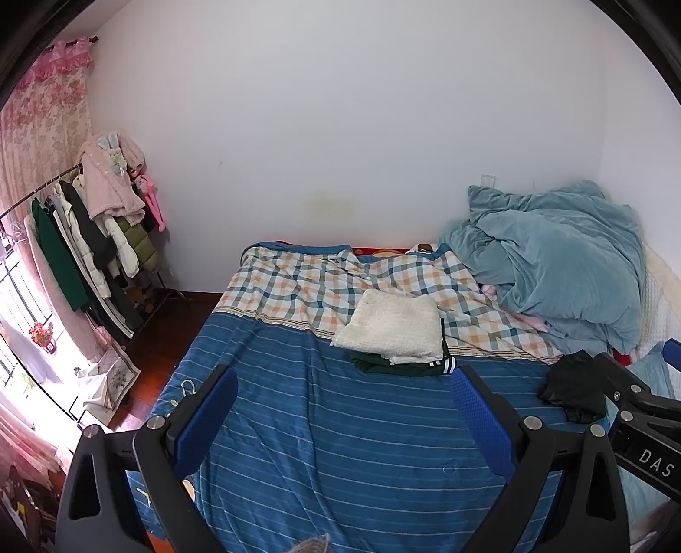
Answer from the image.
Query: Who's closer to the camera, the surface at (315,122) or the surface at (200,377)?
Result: surface at (200,377)
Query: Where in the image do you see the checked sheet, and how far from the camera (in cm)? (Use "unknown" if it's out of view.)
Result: (319,280), 119.1 centimetres
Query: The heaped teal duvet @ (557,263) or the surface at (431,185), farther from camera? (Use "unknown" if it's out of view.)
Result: surface at (431,185)
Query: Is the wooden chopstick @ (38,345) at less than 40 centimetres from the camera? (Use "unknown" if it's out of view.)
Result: unknown
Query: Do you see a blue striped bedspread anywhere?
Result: yes
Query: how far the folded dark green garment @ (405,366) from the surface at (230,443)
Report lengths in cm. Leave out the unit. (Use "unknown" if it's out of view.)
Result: 57.4
